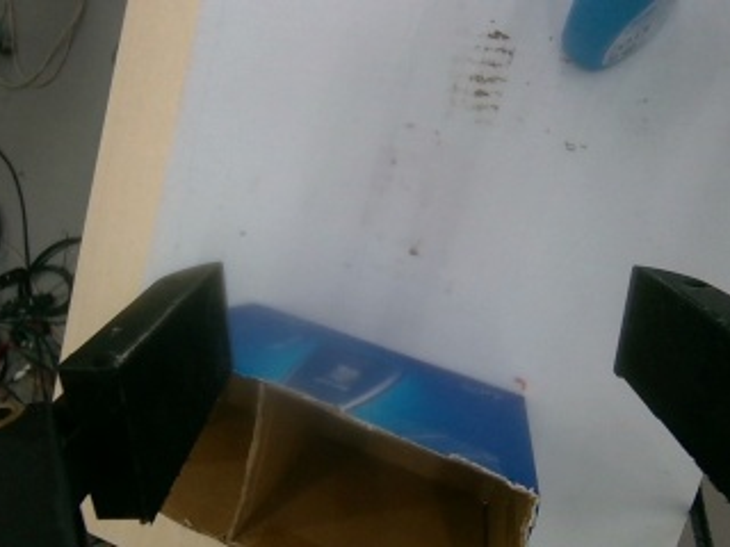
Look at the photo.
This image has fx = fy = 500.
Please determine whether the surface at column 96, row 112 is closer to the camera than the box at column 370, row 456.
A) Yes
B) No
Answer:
B
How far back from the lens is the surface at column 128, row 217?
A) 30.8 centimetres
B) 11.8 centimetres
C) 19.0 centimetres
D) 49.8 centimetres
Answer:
D
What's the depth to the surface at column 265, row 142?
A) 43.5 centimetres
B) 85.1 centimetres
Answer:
A
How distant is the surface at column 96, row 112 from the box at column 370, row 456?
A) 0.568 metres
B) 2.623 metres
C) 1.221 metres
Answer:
C
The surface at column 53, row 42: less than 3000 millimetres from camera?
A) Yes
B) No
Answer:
A
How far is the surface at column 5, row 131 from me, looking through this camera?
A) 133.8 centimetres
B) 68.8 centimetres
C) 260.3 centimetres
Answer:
A
